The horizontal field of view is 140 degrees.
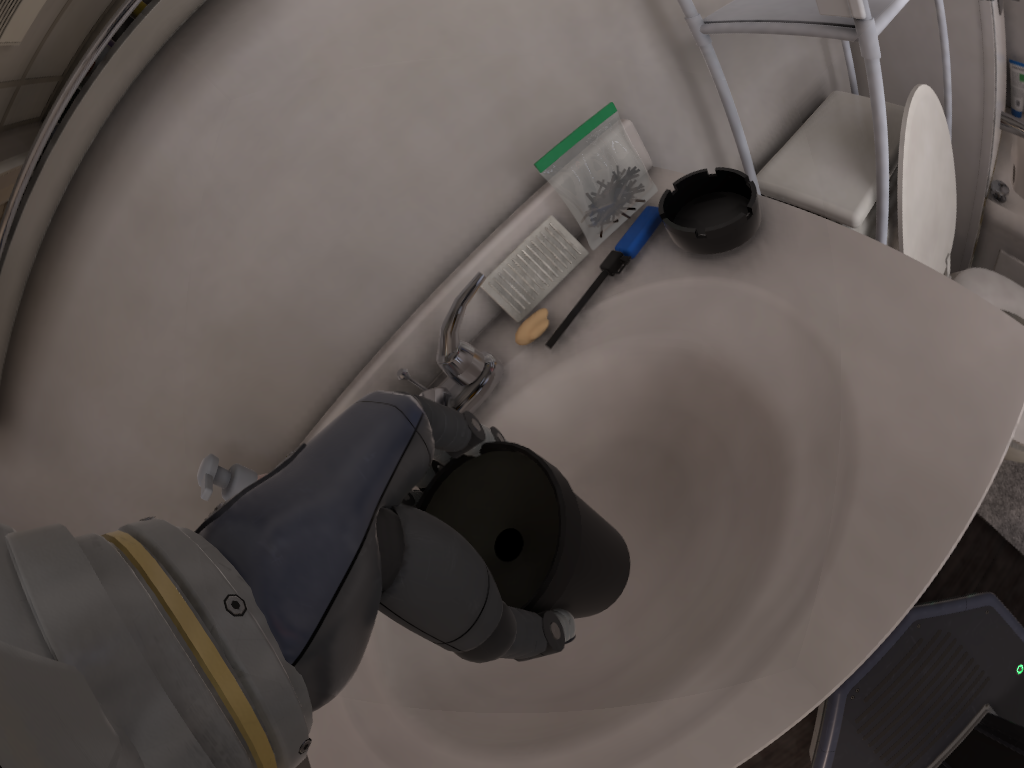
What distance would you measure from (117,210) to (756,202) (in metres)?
0.60

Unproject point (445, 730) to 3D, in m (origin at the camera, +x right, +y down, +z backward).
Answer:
(-0.059, 0.308, -0.280)

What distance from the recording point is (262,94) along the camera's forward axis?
0.27 m

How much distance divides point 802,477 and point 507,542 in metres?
0.20

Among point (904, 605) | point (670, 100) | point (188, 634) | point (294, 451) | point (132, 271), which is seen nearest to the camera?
point (188, 634)

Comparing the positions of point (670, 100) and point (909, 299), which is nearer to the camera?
point (909, 299)

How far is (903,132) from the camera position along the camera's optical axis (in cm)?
31.1

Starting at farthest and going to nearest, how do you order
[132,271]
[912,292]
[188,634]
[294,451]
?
[132,271], [912,292], [294,451], [188,634]

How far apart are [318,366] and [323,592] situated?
424 mm

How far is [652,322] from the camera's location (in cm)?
36.6

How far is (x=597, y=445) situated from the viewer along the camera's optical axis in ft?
1.43

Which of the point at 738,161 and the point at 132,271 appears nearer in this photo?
the point at 132,271

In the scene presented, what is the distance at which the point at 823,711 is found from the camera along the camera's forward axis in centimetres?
49.0

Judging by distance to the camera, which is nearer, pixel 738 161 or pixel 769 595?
pixel 769 595

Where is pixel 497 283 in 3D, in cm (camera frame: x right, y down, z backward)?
(-1.6, -11.0, -45.1)

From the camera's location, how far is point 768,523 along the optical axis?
0.24m

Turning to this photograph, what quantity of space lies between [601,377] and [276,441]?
39.3 cm

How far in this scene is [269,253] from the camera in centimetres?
35.3

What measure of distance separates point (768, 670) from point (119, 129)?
652mm

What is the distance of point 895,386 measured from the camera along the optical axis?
0.20m

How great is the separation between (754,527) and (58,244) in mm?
672

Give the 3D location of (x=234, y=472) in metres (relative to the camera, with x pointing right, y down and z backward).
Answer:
(-0.301, 0.096, -0.379)

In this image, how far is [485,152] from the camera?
1.304ft
